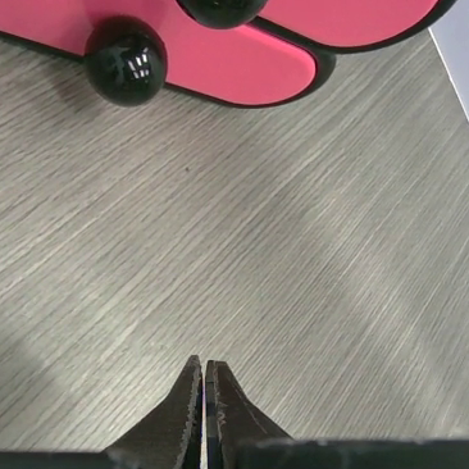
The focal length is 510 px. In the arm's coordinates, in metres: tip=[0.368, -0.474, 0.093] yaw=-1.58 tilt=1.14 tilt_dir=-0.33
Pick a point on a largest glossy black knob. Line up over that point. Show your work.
Largest glossy black knob: at (124, 63)
Where the gripper would land: (110, 373)
Gap right in the picture ≈ -0.019 m (as if seen from straight overhead; perspective puts the point's pixel right of the landing spot)
Gap up in the picture ≈ 0.107 m
Picture right, in the arm's axes = (cos(yaw), sin(yaw)) = (cos(-1.58), sin(-1.58)) = (-0.009, -1.000)
Picture up, in the arm's axes = (-sin(yaw), cos(yaw)) = (1.000, -0.009)
Move = gap right · picture right + gap up · picture up = -0.019 · (-0.009, -1.000) + 0.107 · (1.000, -0.009) = (0.107, 0.018) m
New position = tip + move = (0.368, -0.474) + (0.107, 0.018) = (0.475, -0.456) m
Distance to move = √(0.107² + 0.018²) = 0.109 m
Lined up before moving (within 0.02 m)? 0.109 ≥ 0.02, so no
